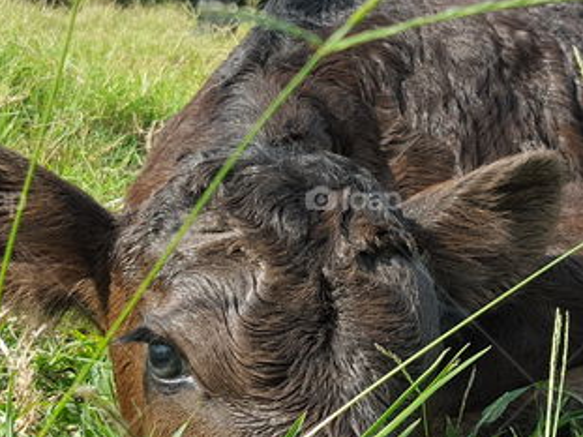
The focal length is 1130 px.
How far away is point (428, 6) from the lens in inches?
162

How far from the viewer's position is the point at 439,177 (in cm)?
354

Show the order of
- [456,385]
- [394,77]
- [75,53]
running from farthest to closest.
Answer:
[75,53] > [394,77] > [456,385]

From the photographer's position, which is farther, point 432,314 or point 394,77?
point 394,77

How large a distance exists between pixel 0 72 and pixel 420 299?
3.55 m

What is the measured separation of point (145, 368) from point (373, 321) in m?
0.49

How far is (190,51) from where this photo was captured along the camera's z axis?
7686 millimetres

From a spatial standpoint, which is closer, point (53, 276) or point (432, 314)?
point (432, 314)

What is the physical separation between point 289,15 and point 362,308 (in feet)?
6.03

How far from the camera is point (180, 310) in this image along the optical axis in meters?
2.30

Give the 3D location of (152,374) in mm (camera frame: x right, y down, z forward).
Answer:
(-283, 316, 2341)

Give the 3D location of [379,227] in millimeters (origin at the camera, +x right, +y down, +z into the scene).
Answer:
(188, 18, 2403)

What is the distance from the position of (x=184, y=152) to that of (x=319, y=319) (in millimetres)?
1044

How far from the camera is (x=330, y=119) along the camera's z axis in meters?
3.38

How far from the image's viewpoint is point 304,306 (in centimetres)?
224

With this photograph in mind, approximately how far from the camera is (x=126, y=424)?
8.00 feet

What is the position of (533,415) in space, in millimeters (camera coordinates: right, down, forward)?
(616, 498, 2892)

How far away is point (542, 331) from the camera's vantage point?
3.18 meters

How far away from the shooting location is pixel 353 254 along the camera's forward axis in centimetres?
234

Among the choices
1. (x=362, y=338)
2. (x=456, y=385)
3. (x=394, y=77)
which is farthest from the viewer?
(x=394, y=77)

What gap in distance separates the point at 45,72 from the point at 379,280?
3738mm

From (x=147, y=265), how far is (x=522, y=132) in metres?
1.70

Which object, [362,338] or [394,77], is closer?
[362,338]
